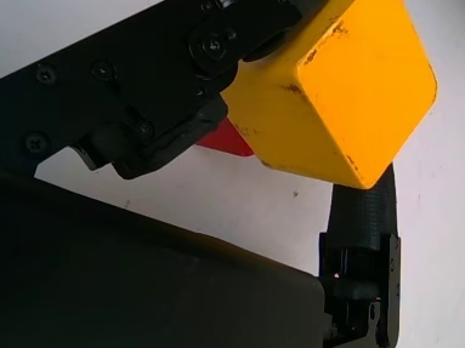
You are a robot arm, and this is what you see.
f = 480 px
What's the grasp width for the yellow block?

About 6.8 cm, judging by the image.

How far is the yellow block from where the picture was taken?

Its depth is about 12.9 cm.

